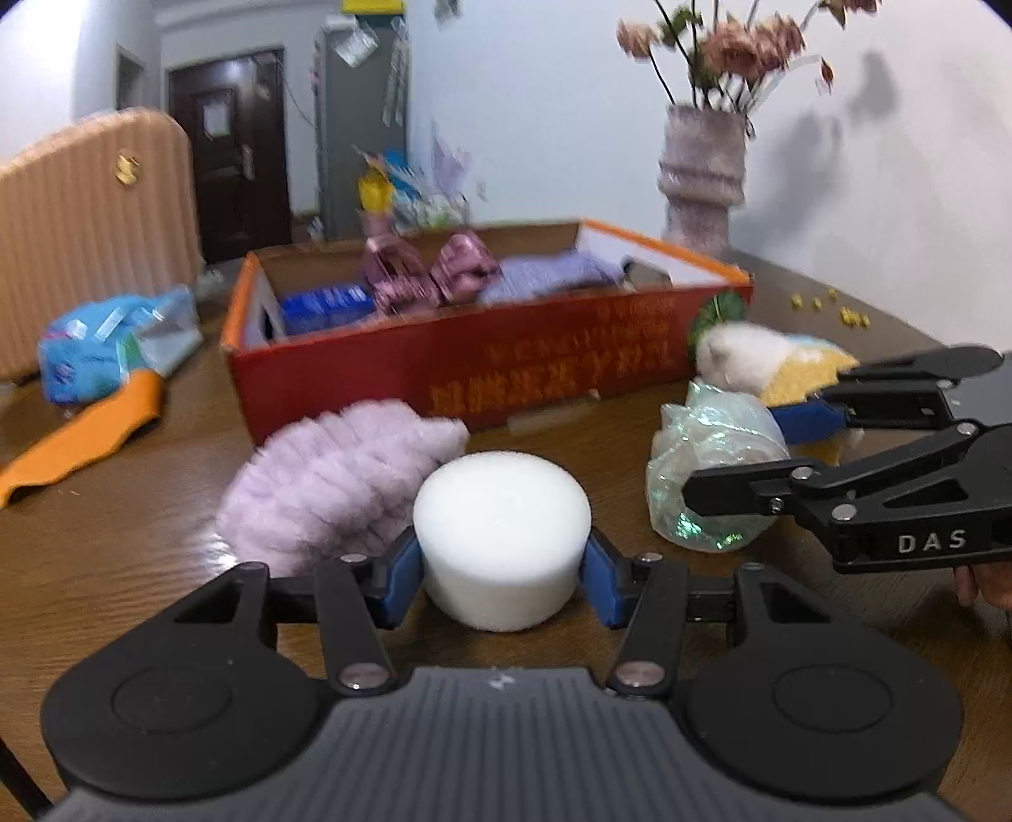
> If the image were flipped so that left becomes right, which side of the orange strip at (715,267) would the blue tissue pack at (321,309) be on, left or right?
right
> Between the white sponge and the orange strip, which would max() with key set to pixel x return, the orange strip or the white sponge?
the orange strip
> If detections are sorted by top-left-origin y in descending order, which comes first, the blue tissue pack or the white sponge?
the white sponge
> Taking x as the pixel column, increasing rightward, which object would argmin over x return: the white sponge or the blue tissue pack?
the blue tissue pack
